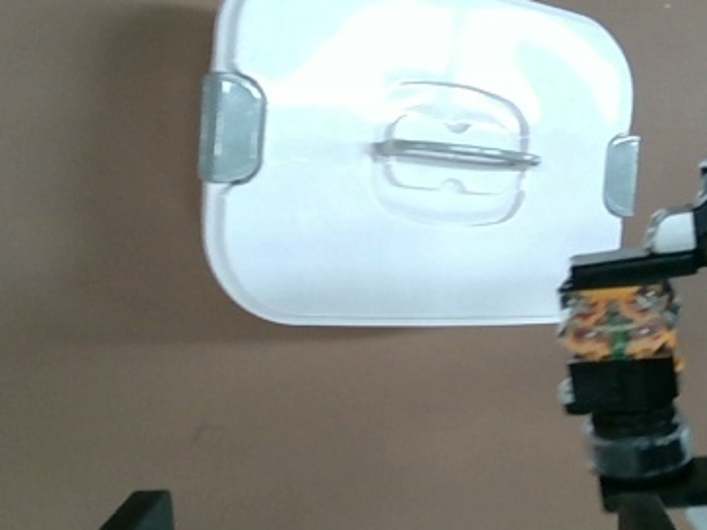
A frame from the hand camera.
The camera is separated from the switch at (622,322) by 21.0 centimetres.
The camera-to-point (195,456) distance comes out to 63.4 centimetres.
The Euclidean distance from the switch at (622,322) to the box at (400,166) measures 31.3 centimetres.
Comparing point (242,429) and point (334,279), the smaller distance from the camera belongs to point (334,279).
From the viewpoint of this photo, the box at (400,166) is 50.8 centimetres away.
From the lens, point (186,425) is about 62.8 centimetres away.
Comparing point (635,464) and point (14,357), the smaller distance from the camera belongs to point (635,464).
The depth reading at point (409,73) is 50.2 centimetres.
